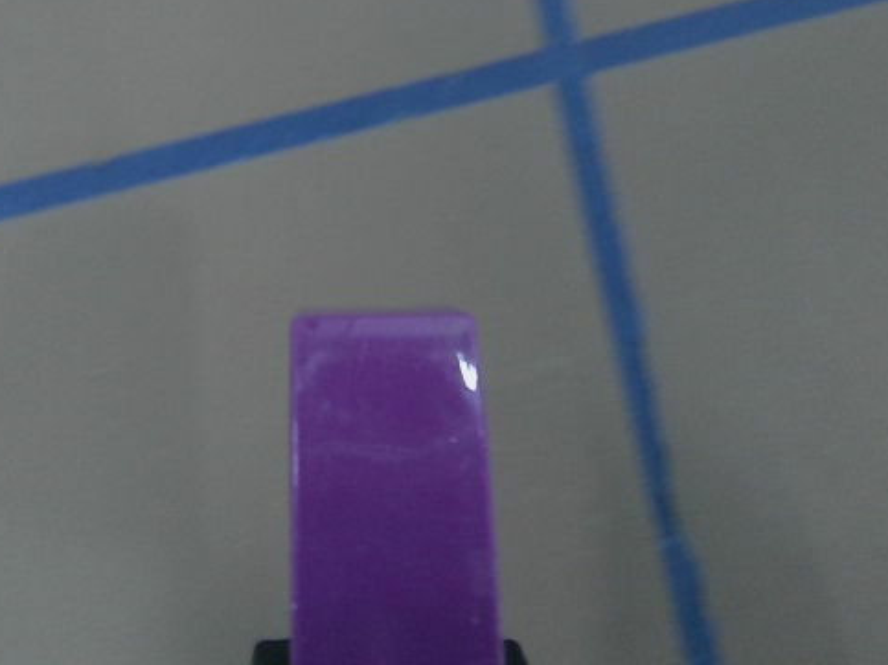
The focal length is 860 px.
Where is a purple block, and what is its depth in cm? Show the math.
Location: (390, 473)
Edge pixels: (293, 488), (489, 488)
Size in pixels = 489 - 293 = 196 px
True size ≈ 3.2 cm
Distance from the camera = focal length * true size / size in pixels = 860 * 3.2 / 196 = 14.0 cm
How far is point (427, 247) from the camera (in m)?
0.241
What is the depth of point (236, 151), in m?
0.242
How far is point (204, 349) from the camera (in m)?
0.239
